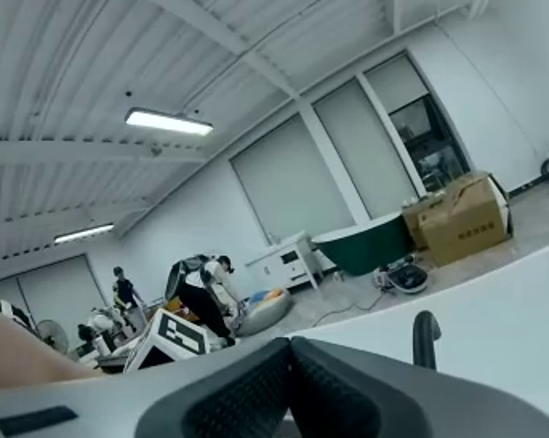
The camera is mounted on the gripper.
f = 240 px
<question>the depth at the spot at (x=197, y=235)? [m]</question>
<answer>4.73 meters</answer>
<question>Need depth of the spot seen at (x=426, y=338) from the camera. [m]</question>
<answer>0.22 meters</answer>
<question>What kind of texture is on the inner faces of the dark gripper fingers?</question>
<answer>A fine, bumpy grid</answer>
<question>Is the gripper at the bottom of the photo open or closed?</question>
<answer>It looks closed</answer>
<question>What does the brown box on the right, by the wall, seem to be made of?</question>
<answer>It seems to be made of cardboard.</answer>
